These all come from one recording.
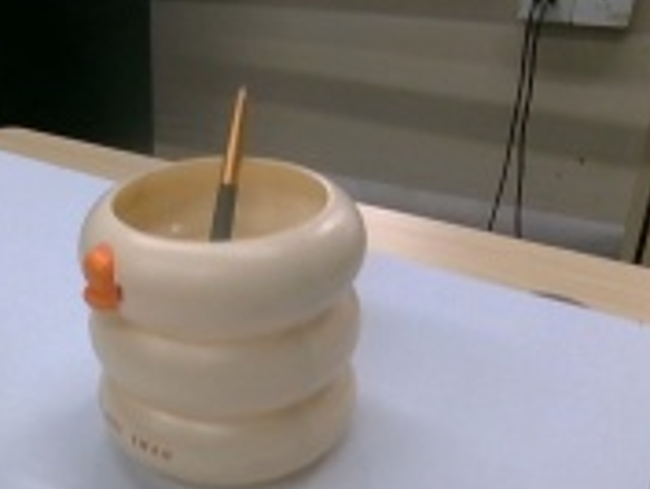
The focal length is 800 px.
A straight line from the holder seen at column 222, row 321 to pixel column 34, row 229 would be 28.4 cm long.
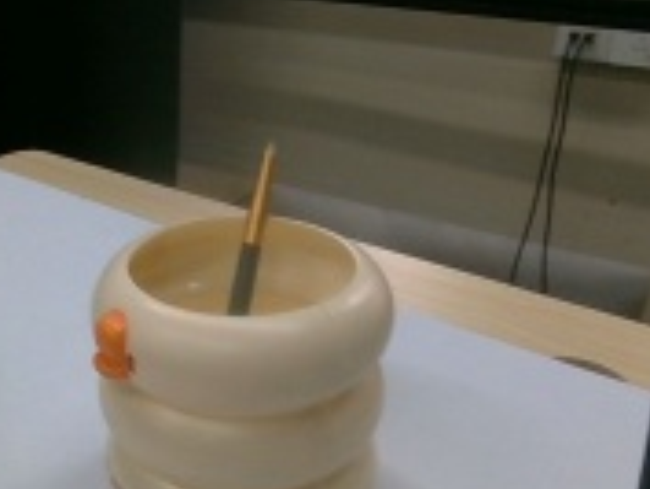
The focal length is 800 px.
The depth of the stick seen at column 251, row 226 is 30.0 cm.
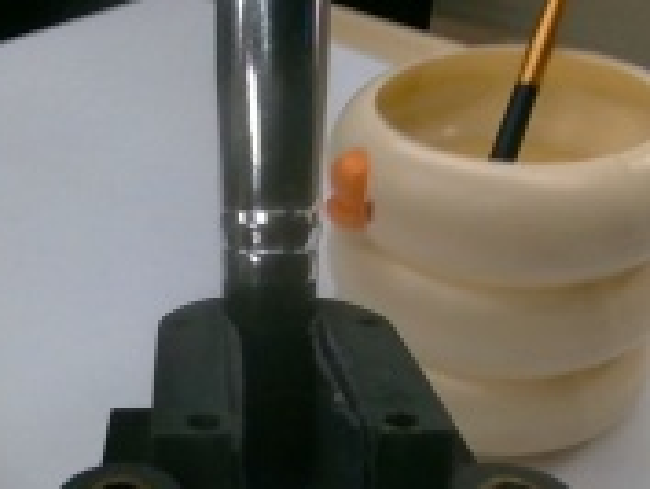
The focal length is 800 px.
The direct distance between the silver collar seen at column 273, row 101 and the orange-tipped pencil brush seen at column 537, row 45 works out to 19.6 cm.
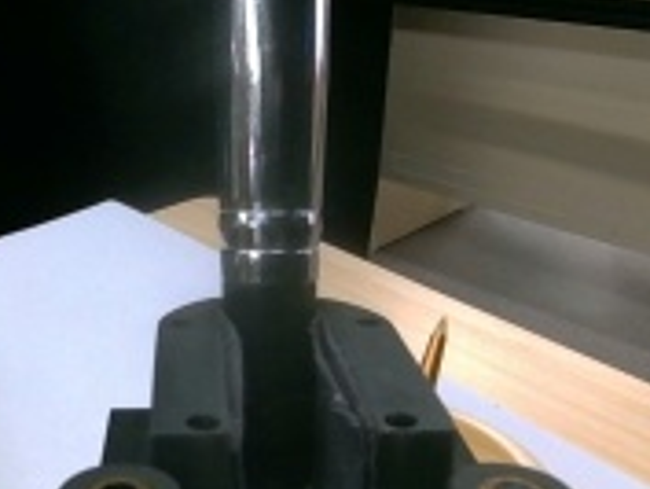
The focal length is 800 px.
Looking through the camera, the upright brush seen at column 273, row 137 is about 8.6 cm away.
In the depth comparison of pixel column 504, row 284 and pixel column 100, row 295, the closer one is pixel column 100, row 295.
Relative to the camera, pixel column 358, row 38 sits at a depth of 135.9 cm.
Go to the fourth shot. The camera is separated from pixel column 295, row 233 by 8.8 cm.
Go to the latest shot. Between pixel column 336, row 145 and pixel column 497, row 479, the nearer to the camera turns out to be pixel column 497, row 479.
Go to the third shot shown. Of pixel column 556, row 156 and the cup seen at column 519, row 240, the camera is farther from pixel column 556, row 156.
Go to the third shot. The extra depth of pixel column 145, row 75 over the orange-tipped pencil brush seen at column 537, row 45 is 25.9 cm.
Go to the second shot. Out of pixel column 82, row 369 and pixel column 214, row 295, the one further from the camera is pixel column 82, row 369.
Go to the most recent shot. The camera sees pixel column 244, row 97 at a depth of 8.6 cm.
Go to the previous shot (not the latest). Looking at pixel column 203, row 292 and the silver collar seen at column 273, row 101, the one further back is pixel column 203, row 292.
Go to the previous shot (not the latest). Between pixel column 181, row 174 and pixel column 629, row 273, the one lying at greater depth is pixel column 181, row 174.
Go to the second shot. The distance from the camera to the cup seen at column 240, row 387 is 23.4 cm.
